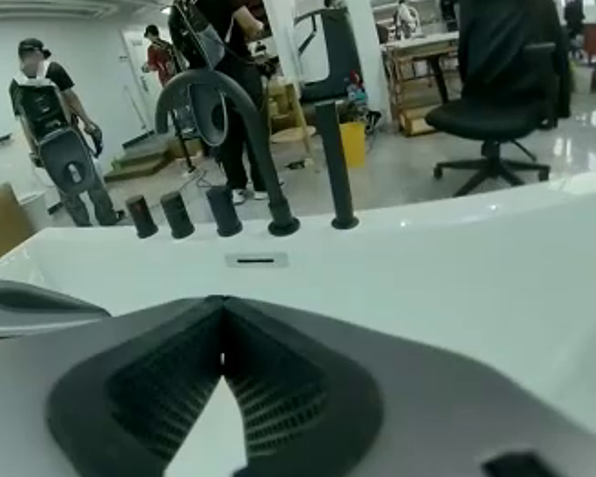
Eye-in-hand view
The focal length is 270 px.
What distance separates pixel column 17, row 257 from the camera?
I'd say 0.55 m.
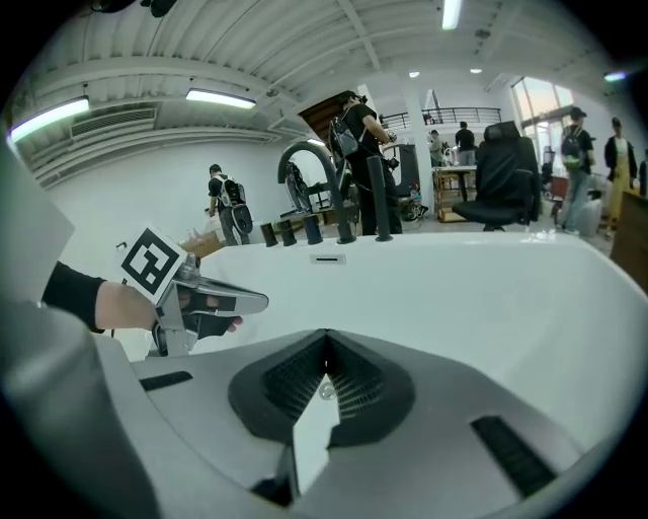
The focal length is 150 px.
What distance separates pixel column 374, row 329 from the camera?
I'd say 0.42 m.
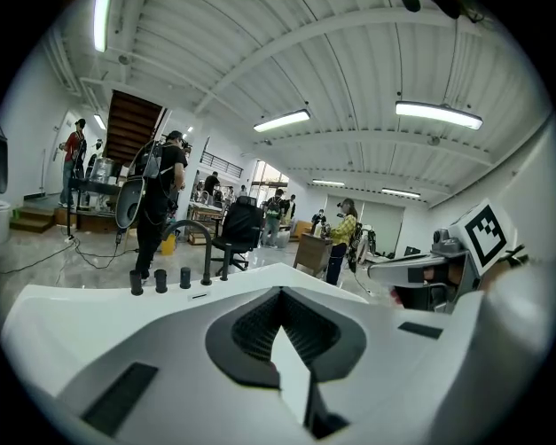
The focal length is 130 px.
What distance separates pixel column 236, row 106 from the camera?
I'd say 2.10 m.
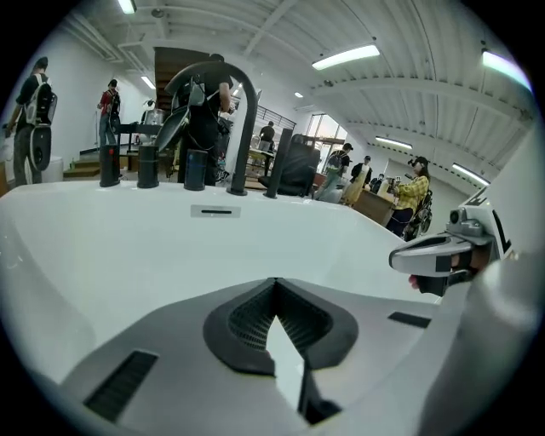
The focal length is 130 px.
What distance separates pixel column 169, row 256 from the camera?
I'd say 0.24 m.
